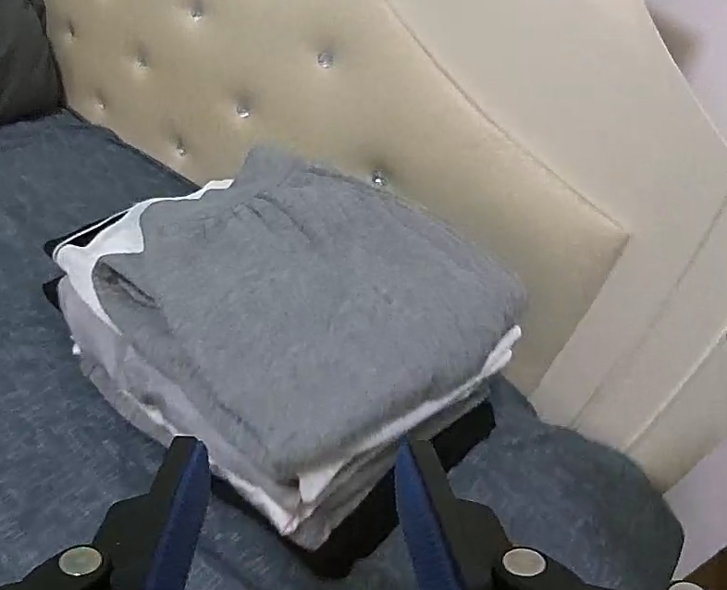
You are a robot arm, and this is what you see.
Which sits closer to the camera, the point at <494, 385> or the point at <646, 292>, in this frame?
the point at <646, 292>
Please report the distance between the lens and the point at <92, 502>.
39.9 cm
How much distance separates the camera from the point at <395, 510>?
43.9 cm
